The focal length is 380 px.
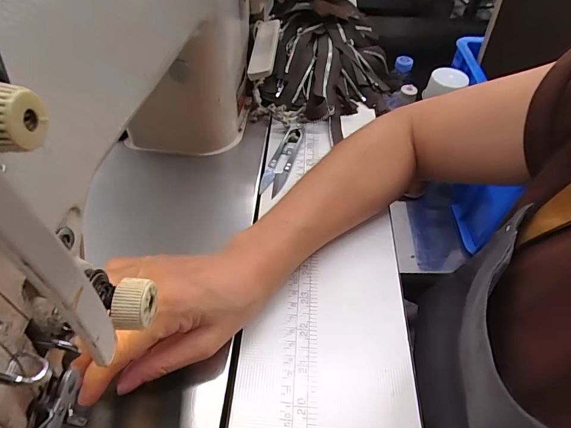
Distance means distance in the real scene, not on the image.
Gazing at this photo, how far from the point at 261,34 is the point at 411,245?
1.355 feet

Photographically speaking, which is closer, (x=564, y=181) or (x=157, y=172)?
(x=564, y=181)

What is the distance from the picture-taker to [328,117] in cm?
43.1

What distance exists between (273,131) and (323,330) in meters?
0.23

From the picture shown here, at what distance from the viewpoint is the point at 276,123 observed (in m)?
0.43

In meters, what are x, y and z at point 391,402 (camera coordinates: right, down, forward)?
(0.069, 0.122, 0.250)

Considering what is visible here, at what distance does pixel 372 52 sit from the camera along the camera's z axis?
524 mm

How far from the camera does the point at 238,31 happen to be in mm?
400

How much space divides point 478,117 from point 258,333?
23.5cm

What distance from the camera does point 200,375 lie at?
0.24 m

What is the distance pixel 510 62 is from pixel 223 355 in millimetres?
737

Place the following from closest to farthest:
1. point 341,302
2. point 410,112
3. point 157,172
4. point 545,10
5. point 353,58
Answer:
point 341,302, point 410,112, point 157,172, point 353,58, point 545,10

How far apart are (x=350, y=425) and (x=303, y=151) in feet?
0.85

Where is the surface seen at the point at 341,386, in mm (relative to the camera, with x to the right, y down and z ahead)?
(37, 114, 255)

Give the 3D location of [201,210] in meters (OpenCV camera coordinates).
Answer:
(-0.089, -0.003, 0.408)

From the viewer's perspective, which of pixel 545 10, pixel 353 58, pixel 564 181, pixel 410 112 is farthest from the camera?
pixel 545 10

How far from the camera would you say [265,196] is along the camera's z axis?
360mm

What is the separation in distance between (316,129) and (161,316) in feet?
0.93

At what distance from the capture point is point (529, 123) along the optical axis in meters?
0.26

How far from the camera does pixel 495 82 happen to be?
0.31 m

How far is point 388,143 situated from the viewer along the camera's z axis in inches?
12.41

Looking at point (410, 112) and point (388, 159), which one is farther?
point (410, 112)
